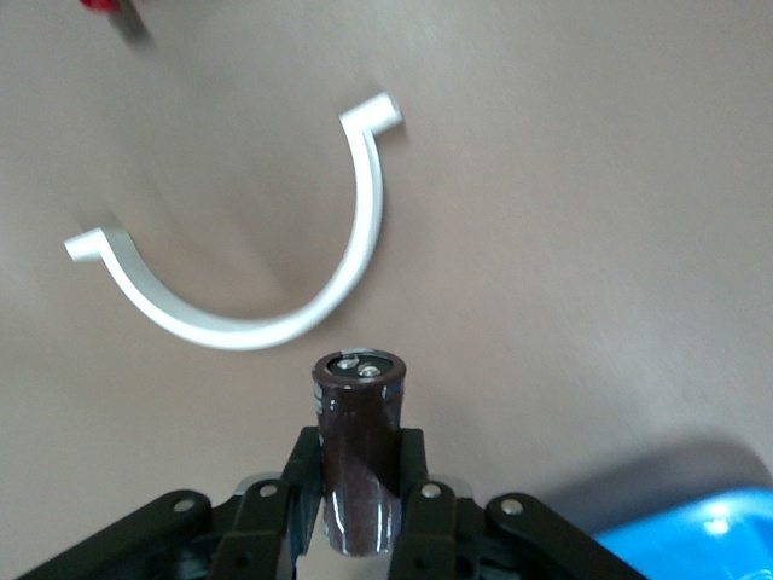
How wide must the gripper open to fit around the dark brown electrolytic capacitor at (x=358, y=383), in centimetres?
Something like 2.4cm.
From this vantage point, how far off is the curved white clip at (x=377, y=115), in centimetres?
It's roughly 21.9cm from the lens.
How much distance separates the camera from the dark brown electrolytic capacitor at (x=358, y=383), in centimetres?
About 14.1cm from the camera.
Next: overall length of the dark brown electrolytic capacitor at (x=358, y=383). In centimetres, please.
I make the dark brown electrolytic capacitor at (x=358, y=383) about 6.7cm.
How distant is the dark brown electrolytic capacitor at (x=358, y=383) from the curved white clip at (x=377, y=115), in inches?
Around 5.3in, point to point.
